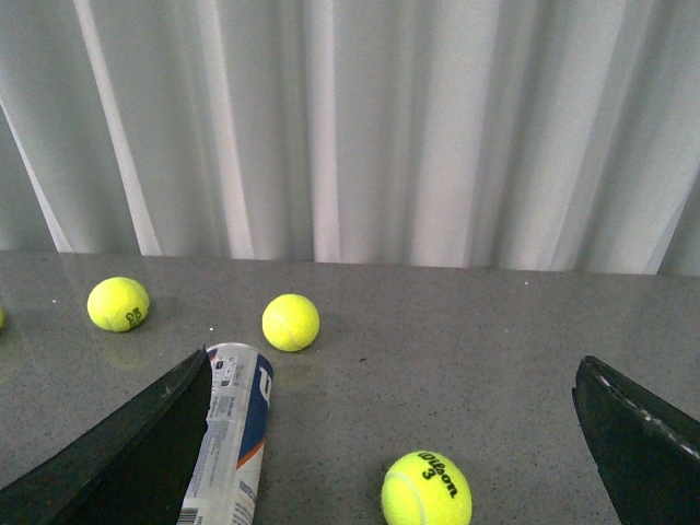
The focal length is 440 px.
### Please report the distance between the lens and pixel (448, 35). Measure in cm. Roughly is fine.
~54 centimetres

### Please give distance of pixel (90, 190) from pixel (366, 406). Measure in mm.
~579 millimetres

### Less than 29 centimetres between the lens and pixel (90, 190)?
no

